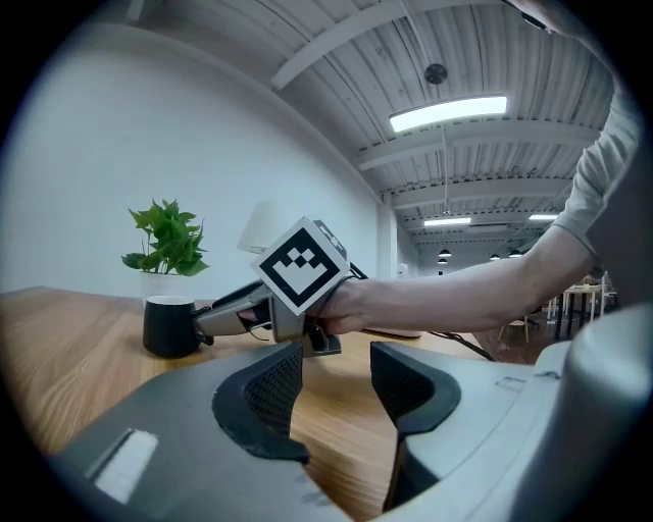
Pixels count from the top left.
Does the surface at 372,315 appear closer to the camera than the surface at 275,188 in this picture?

yes

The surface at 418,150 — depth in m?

1.68 m, roughly.

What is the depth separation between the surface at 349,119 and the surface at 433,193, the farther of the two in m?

Roughly 1.15 m.

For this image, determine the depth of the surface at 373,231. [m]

2.90 m.

